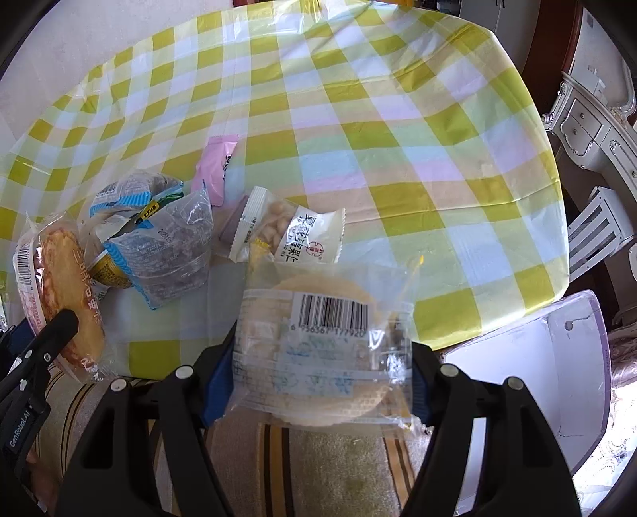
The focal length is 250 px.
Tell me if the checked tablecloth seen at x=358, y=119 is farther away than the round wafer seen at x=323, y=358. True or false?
true
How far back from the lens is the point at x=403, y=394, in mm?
approx. 76 millimetres
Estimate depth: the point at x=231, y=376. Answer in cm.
approx. 8.4 centimetres
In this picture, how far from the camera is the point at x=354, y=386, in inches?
approx. 3.0 inches
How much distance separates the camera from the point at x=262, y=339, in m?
approx. 0.090 metres
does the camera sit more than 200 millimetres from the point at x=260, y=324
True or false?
false
